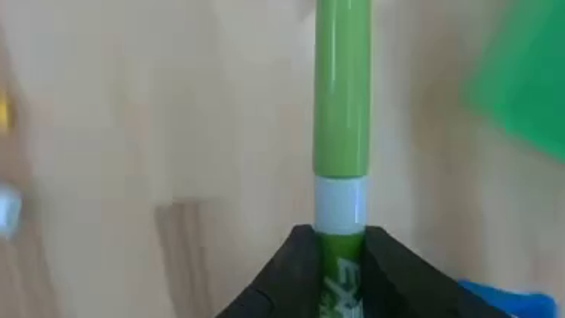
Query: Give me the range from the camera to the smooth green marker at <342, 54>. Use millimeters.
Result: From the viewpoint of this photo, the smooth green marker at <342, 54> is 92 millimeters away.
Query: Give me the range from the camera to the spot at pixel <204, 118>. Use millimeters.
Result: From the viewpoint of this photo, the spot at pixel <204, 118> is 235 millimeters away.
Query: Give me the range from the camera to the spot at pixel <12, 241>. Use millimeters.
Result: From the viewpoint of this photo, the spot at pixel <12, 241> is 230 millimeters away.
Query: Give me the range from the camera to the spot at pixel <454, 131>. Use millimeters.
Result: From the viewpoint of this photo, the spot at pixel <454, 131> is 252 millimeters away.
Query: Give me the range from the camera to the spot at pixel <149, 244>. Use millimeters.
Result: From the viewpoint of this photo, the spot at pixel <149, 244> is 238 millimeters away.
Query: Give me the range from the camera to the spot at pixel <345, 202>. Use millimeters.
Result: From the viewpoint of this photo, the spot at pixel <345, 202> is 95 millimeters away.
